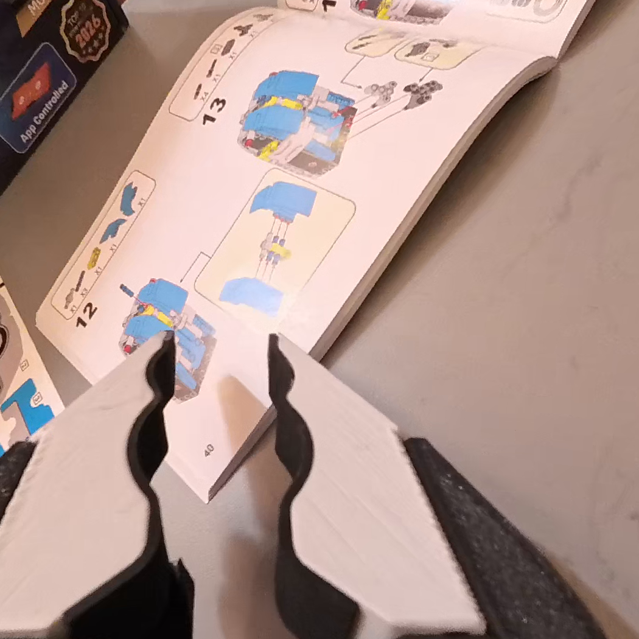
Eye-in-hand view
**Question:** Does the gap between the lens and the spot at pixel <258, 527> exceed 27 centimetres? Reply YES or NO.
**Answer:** NO.

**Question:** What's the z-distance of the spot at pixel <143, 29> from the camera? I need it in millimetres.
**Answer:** 283 millimetres.

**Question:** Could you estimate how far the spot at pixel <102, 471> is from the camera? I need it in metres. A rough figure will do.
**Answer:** 0.08 metres.

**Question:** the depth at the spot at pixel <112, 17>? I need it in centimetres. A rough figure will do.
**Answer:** 28 centimetres.

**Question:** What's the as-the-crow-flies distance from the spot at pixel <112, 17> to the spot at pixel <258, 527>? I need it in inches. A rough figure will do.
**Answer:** 11 inches.

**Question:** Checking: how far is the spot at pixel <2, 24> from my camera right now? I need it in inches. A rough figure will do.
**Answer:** 9 inches.

